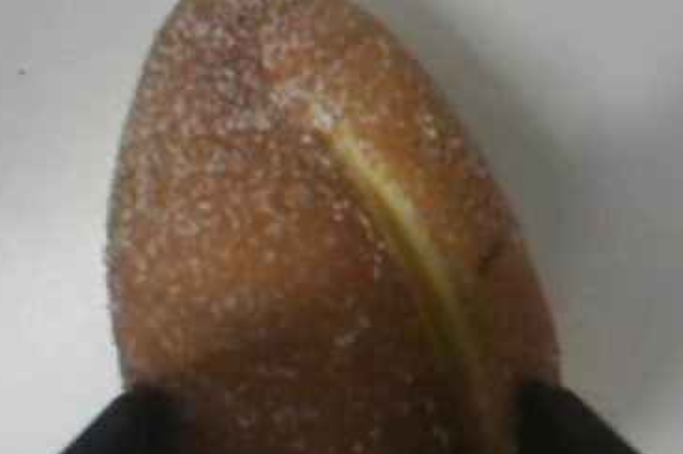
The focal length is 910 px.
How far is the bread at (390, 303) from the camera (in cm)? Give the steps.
Actual span ~ 5.2 cm
Edges: (157, 384), (528, 257)
Span in the image = sqrt((528 - 157)**2 + (384 - 257)**2) = 392 px
Distance from the camera = focal length * actual span / span in the image = 910 * 5.2 / 392 = 12.1 cm
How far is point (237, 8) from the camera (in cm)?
11.6
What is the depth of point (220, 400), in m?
0.12
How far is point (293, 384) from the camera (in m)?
0.11
